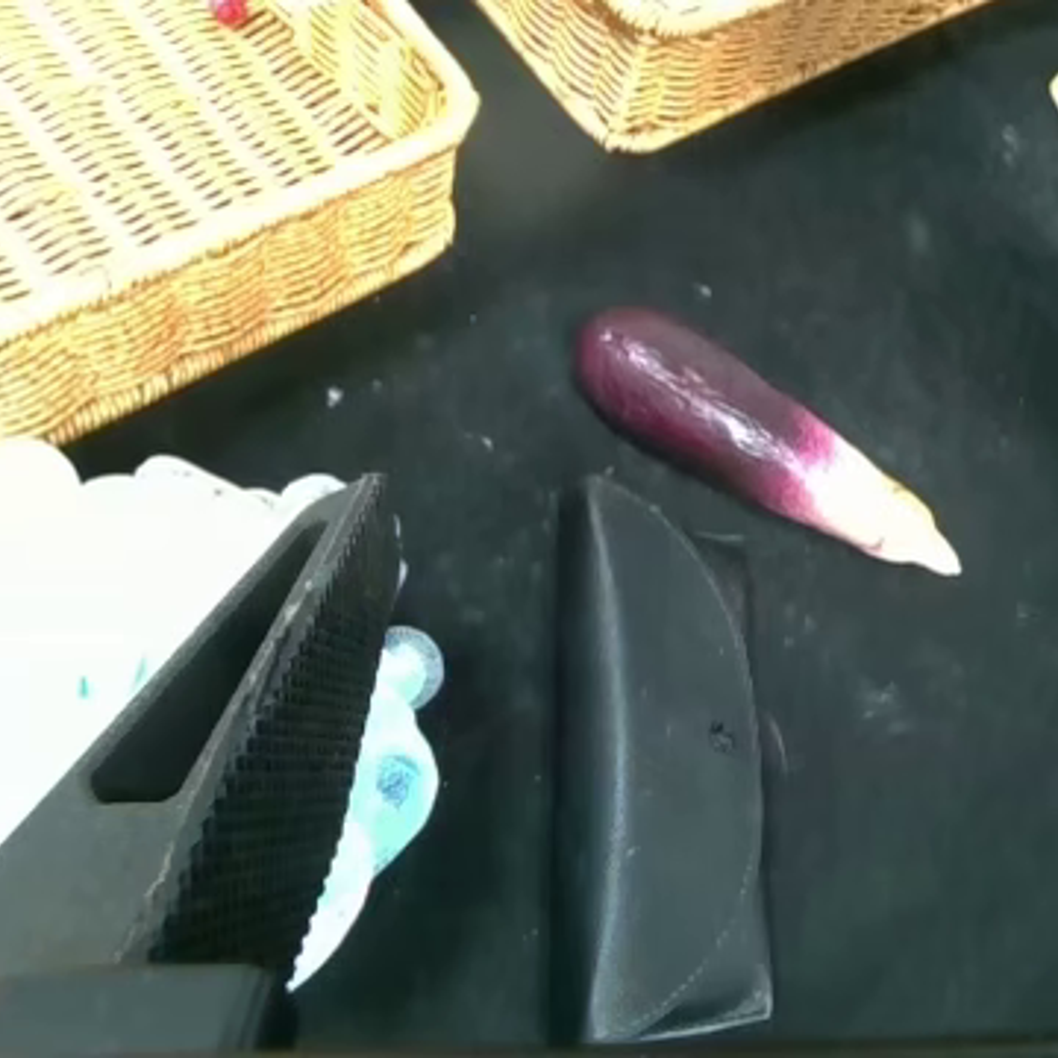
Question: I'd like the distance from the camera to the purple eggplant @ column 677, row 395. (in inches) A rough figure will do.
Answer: Its depth is about 14 inches.

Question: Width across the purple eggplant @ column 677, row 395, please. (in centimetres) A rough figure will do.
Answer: Looks like 4 centimetres.

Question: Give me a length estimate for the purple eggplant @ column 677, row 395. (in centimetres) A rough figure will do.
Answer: My estimate is 16 centimetres.

